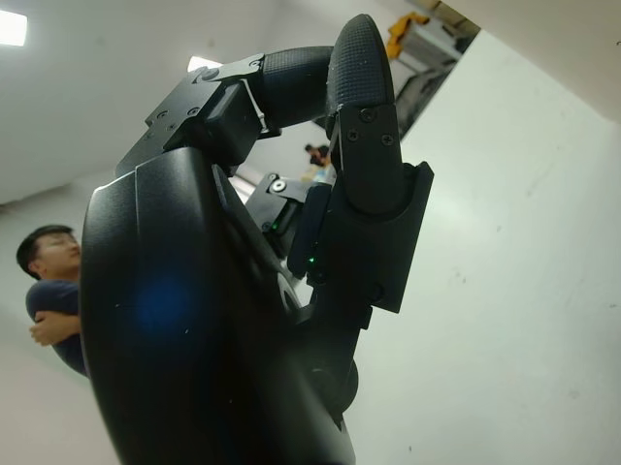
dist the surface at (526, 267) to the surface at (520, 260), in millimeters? 8 mm.
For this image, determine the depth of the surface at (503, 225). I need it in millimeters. 207 mm.
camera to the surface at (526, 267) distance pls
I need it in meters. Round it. 0.17 m.
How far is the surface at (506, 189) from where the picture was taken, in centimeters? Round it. 22 cm.
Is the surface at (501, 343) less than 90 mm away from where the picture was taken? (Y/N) N.
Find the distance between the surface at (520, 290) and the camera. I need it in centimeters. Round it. 16 cm.
